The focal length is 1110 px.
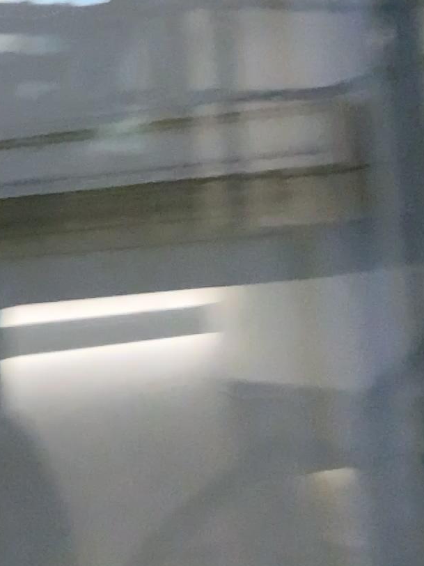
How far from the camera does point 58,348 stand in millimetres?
1582

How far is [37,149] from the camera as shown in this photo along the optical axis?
5.05ft

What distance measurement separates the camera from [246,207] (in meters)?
1.54

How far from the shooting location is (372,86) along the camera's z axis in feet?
4.82

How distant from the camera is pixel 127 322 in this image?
1.56 metres

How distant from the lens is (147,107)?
5.08 feet

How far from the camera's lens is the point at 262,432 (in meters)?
1.55

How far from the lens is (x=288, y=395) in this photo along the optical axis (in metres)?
1.55

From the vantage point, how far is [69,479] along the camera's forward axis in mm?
1597

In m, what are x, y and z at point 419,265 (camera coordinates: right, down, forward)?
(0.27, -0.02, 1.47)
